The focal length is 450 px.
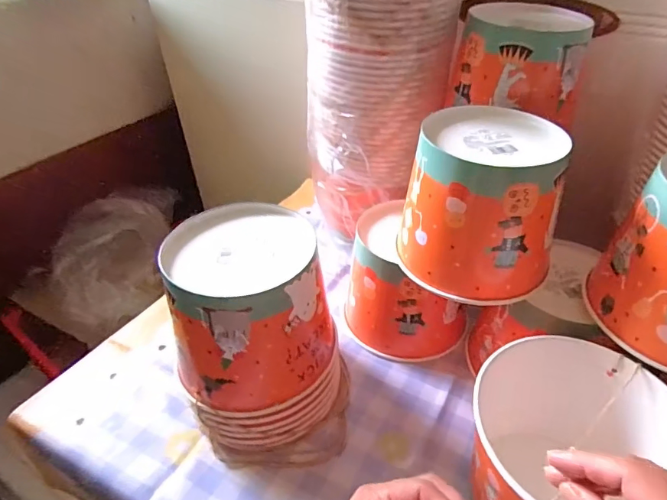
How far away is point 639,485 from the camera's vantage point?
213 mm

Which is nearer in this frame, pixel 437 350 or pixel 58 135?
pixel 437 350

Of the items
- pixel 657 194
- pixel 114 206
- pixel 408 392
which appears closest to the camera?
pixel 657 194

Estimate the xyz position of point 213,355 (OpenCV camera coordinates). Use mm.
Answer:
(-98, 88, 385)

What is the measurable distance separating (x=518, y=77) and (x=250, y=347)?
374mm

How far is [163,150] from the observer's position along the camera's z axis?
3.488ft

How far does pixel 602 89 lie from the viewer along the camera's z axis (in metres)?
0.770

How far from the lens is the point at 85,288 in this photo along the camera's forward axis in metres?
0.865

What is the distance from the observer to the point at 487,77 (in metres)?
0.471

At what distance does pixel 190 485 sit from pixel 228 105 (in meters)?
0.951

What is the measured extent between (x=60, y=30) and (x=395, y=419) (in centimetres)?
99.0

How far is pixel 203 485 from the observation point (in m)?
0.429

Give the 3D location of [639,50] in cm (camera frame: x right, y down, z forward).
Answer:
(50.8, -33.3, 71.0)

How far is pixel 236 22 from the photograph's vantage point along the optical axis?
3.644 ft

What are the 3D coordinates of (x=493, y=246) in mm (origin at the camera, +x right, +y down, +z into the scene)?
(140, -3, 383)

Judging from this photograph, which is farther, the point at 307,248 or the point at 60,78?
the point at 60,78

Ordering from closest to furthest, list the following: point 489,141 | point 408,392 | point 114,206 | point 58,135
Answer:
point 489,141
point 408,392
point 114,206
point 58,135

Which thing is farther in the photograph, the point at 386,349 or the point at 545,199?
the point at 386,349

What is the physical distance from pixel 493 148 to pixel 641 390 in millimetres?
239

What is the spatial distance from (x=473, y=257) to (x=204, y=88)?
3.030ft

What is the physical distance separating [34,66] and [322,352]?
88.6 cm

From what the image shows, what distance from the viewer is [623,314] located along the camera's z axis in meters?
0.367

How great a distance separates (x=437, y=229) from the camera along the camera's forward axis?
1.311 ft
